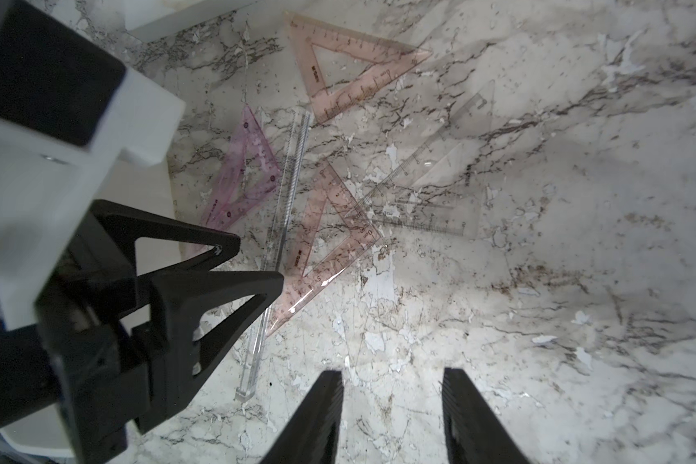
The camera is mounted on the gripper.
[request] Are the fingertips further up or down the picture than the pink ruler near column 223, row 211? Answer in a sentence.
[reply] In the picture, the fingertips appear further down.
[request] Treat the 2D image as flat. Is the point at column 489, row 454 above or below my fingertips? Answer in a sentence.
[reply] In the 2D image, the point at column 489, row 454 is below the fingertips.
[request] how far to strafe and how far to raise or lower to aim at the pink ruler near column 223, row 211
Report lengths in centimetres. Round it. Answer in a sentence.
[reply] It needs 13 cm to the left and 0 cm up.
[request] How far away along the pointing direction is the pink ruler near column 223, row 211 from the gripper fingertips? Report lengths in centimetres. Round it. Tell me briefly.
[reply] Roughly 14 cm.
